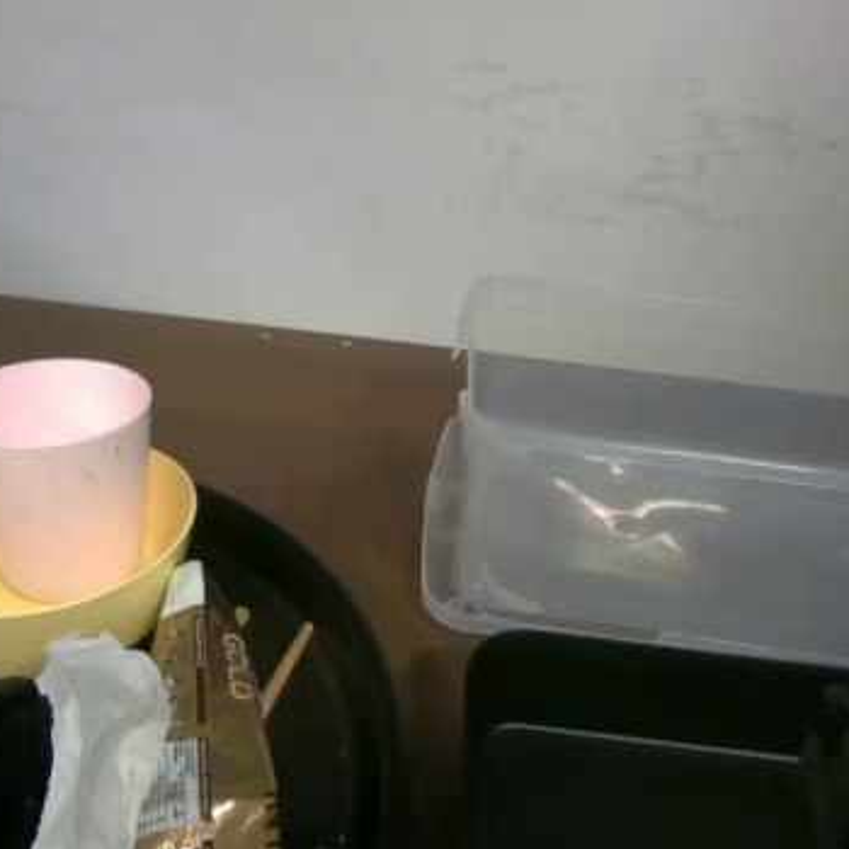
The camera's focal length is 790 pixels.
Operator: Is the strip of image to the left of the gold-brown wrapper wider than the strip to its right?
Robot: no
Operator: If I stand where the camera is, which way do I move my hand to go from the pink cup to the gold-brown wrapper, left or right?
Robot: right
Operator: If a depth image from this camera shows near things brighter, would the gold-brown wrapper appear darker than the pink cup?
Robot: no
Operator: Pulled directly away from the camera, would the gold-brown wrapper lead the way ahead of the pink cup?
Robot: no
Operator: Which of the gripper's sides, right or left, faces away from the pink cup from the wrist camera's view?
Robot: right
